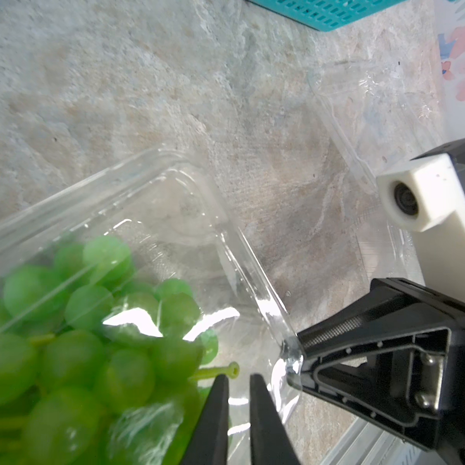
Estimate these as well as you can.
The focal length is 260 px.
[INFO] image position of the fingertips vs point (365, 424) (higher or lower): higher
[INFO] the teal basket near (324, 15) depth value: 23.3 centimeters
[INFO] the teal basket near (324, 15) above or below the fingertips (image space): above
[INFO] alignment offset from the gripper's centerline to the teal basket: right by 7.6 centimeters, up by 14.9 centimeters
